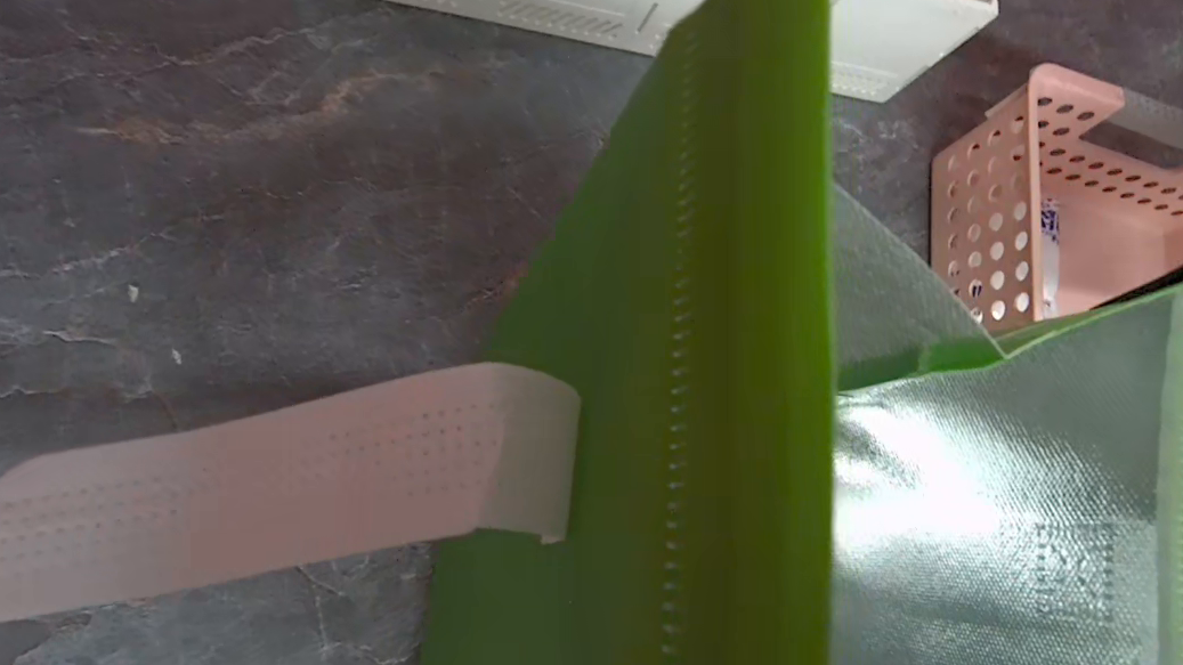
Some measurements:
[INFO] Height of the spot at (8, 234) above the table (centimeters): 0.0
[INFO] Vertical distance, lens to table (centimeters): 34.5
